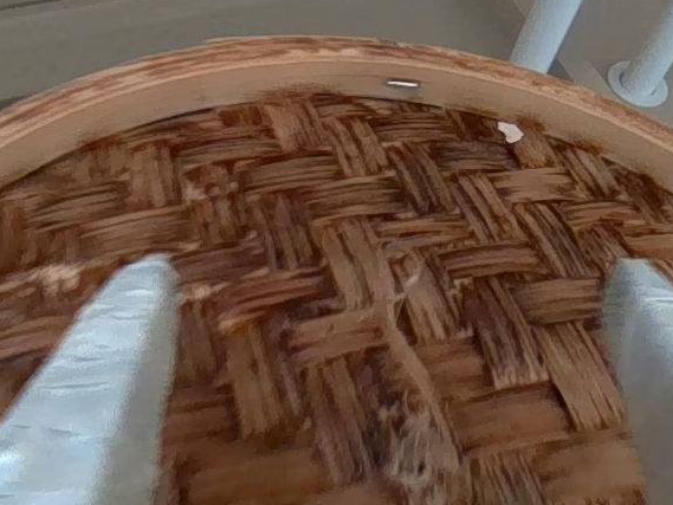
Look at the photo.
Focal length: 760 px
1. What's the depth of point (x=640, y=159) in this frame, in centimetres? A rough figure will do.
Approx. 21 centimetres.
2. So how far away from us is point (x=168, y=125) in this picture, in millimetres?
Approx. 203 millimetres.
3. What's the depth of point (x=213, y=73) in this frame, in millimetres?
Approx. 205 millimetres.
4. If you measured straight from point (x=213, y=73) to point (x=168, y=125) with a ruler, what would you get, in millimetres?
Approx. 18 millimetres.
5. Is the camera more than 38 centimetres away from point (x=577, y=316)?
No.
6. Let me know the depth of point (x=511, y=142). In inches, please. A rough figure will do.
Approx. 8 inches.
